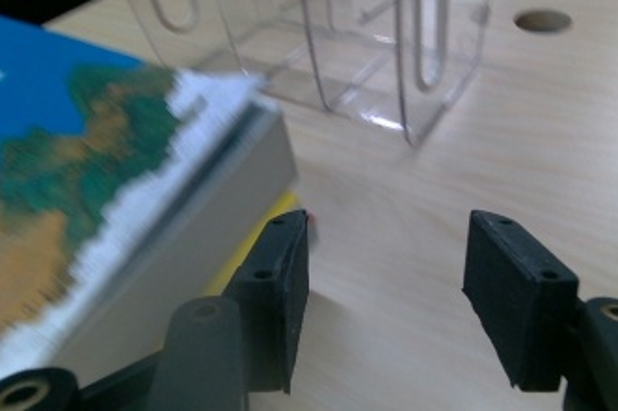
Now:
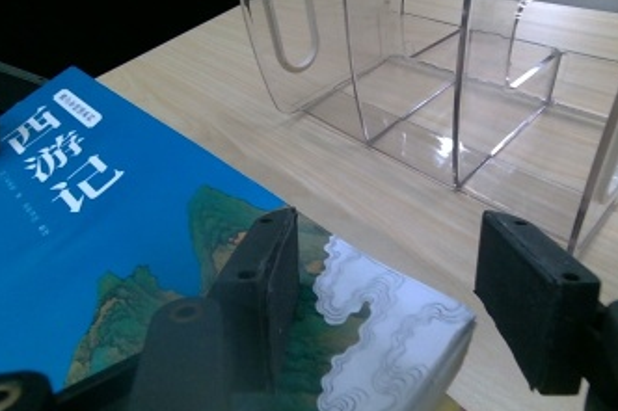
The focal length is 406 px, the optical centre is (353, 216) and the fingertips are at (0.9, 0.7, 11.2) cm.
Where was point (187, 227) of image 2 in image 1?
[66, 94]
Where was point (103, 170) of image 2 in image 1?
out of view
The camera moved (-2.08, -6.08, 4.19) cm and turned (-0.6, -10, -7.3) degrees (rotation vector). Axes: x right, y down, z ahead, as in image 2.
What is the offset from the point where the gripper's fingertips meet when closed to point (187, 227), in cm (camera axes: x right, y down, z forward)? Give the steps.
Match in image 1: (66, 94)
Lens distortion: small
With the camera's turn undone = (66, 94) rotated by (0.6, 10, 7.3) degrees = (176, 73)
Disparity in y = 73 - 227 = -154 px
Pixels from centre = 73 - 216 = -143 px
Depth = (focal length * move down - pixels from centre * move ahead) / disparity = (406 * (-6.08) - (-143) * 4.19) / (-154) = (-2468.48 - (-599.17)) / (-154) = -1869.31 / (-154) = 12.1 cm
Right of the camera = (x - centre x) * depth / focal length = (187 - 353) * 12.1 / 406 = -4.9 cm
Down from the camera = (y - centre y) * depth / focal length = (227 - 216) * 12.1 / 406 = 0.3 cm
Offset = (right, down, depth) - fingertips = (-4.9, 0.3, 12.1) - (0.9, 0.7, 11.2) = (-5.8, -0.4, 0.9) cm
Between the fingers? no
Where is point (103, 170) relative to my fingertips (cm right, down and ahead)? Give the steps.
Match in image 1: out of view, so can't triangulate
Estimated depth ≈ 16.4 cm
Right of the camera = (x - centre x) * depth / focal length = (103 - 353) * 16.4 / 406 = -10.1 cm
Down from the camera = (y - centre y) * depth / focal length = (170 - 216) * 16.4 / 406 = -1.9 cm
Offset = (right, down, depth) - fingertips = (-10.1, -1.9, 16.4) - (0.9, 0.7, 11.2) = (-11.0, -2.6, 5.2) cm
Between the fingers? no
